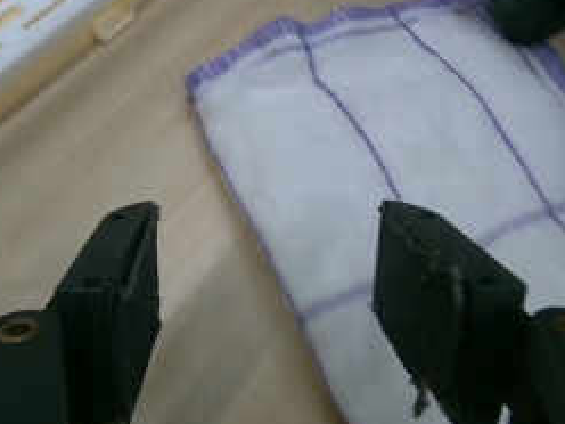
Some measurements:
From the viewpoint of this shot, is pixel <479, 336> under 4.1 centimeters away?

No.

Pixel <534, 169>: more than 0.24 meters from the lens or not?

No.

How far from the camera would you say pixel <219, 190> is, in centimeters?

15.2 centimeters.

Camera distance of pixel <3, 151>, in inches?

5.7 inches.

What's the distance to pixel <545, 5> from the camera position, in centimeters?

17.5 centimeters.

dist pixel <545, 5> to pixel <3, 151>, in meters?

0.184 meters.

